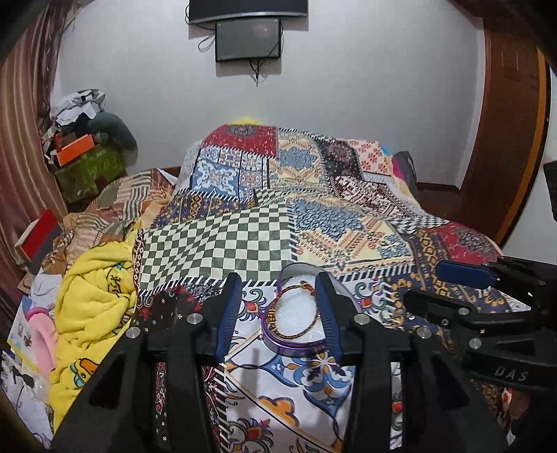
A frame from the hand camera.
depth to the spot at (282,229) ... 0.30 meters
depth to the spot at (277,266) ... 0.27 meters
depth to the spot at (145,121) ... 1.20 meters
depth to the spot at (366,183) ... 0.64 meters
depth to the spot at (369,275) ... 0.25 meters
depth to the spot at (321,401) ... 0.14 meters
